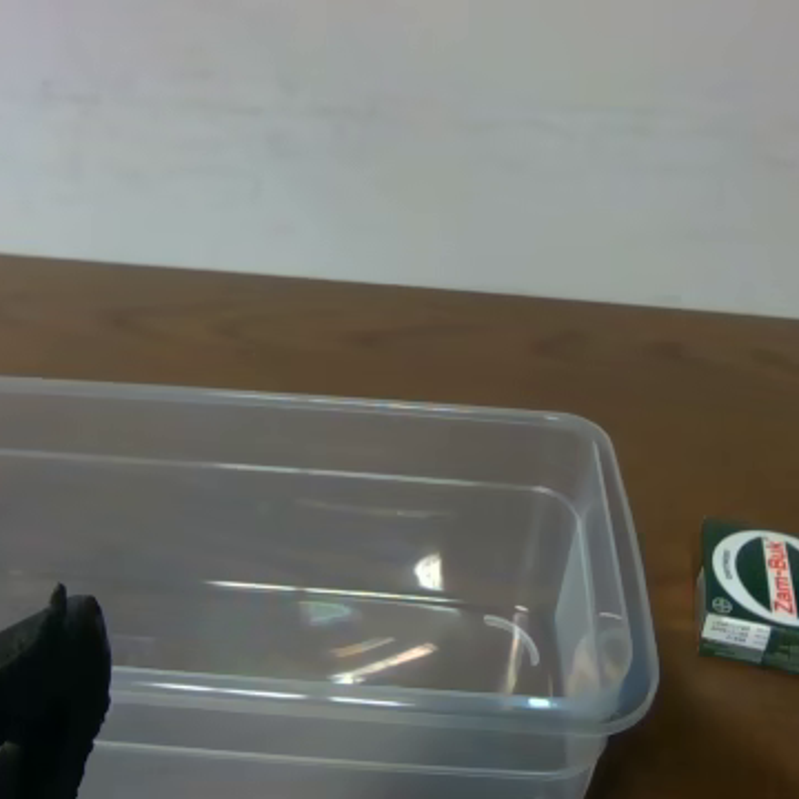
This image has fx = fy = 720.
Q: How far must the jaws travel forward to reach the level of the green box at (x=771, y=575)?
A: ~17.4cm
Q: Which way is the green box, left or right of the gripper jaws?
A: right
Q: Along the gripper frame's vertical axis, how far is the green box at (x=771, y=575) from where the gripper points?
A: down: 12.4cm
